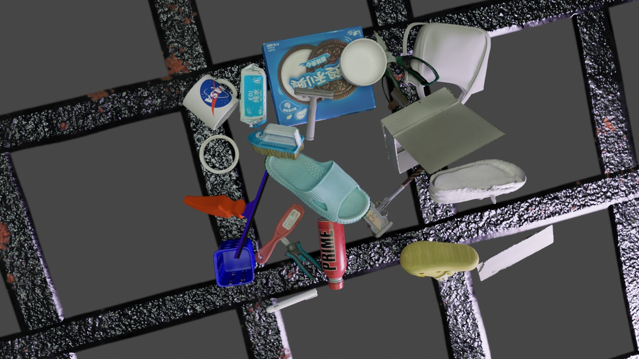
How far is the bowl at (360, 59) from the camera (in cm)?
103.3
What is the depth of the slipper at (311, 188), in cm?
106.9
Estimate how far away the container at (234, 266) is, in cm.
106.9
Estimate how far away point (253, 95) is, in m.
1.022
